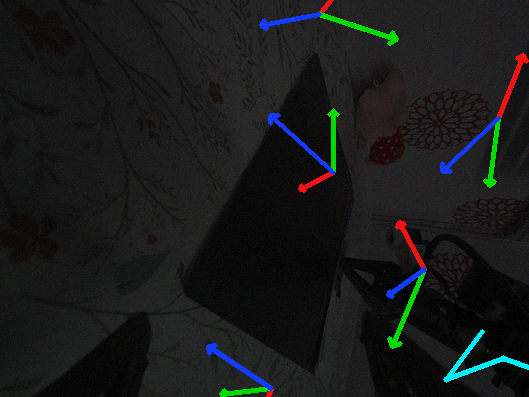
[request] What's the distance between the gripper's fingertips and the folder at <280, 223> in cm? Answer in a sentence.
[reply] The gap is 15.5 centimeters.
